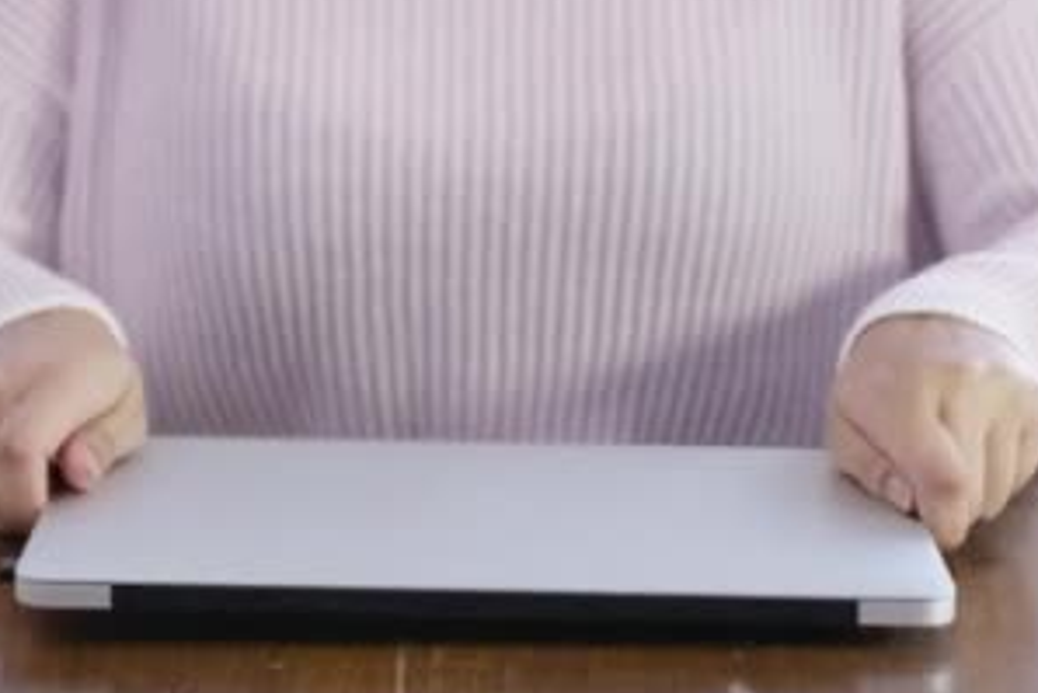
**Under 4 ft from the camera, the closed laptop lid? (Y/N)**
N

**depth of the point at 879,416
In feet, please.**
5.9

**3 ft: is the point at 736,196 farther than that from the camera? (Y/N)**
Y

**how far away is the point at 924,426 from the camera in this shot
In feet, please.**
5.8

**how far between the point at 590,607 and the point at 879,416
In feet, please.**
0.6

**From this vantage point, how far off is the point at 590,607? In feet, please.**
5.4

